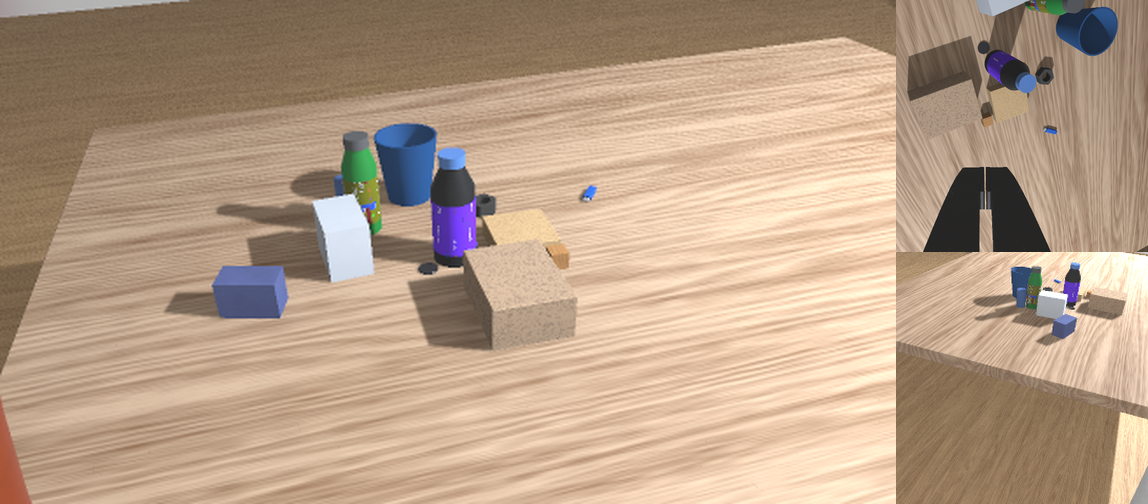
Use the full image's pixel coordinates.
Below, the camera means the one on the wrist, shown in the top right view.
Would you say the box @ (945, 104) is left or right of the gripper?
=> left
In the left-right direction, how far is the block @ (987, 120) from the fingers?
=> 0.9 centimetres right.
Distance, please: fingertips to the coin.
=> Looks like 41.3 centimetres.
